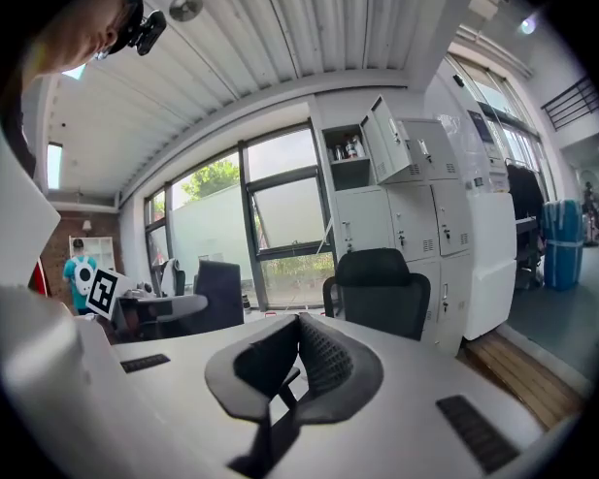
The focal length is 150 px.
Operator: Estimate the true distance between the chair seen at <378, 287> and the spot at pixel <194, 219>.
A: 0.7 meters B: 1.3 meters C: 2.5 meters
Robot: C
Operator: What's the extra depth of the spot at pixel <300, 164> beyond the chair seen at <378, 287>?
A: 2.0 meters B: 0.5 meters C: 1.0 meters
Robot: C
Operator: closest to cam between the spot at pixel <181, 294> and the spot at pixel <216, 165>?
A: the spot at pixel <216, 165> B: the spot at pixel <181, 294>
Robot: B
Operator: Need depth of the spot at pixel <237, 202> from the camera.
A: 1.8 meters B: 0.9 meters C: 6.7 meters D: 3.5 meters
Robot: A
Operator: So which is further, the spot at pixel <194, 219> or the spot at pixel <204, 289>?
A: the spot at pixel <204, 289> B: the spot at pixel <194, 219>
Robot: B
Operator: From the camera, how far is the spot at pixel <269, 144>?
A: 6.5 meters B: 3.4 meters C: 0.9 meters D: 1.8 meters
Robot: D
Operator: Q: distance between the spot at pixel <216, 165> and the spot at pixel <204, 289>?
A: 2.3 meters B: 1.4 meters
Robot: A
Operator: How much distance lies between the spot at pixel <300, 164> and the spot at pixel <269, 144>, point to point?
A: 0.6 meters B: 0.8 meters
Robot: A
